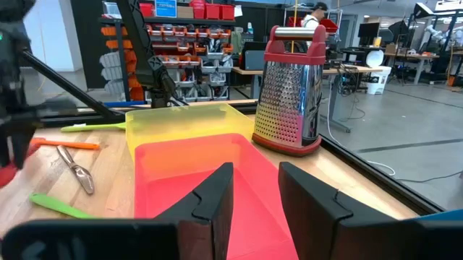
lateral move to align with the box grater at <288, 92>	Right by 4.0 inches
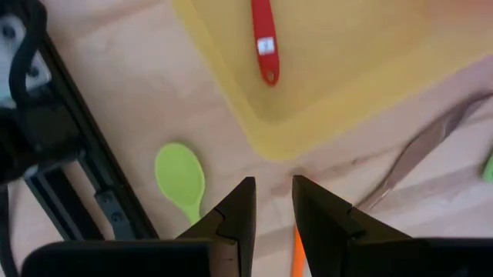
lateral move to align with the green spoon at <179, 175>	Left by 3.0 inches
